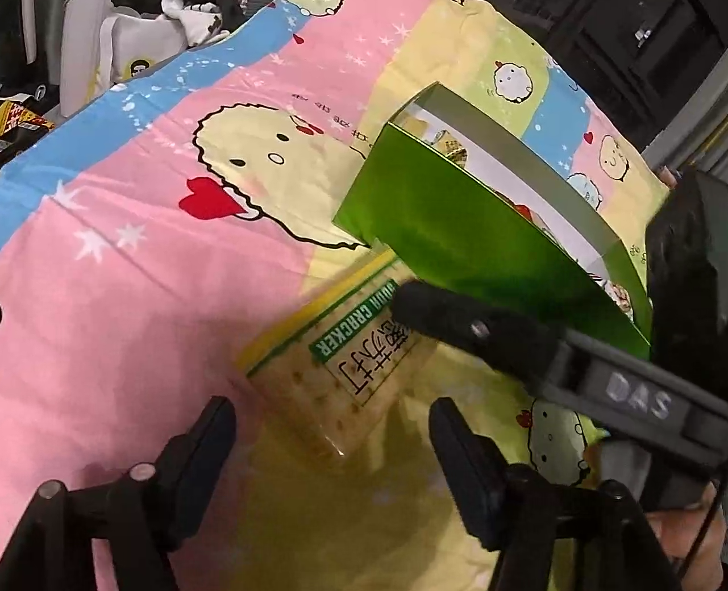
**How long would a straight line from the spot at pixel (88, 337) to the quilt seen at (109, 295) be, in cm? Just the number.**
1.8

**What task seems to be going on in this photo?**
Handling packaged snacks with grippers

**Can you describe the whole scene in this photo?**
A wrapped pack of crackers lies on a colorful cloth printed with cartoon characters, hearts and stars, next to an open green box with small items inside. Black gripper jaws reach in from the bottom, and another dark gripper arm, with a hand near it, comes in from the right. Some clutter is visible in the background.

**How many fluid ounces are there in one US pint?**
One US pint contains 16 US fluid ounces.

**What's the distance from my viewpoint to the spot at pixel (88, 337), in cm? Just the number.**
9.0

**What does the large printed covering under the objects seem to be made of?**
Fabric

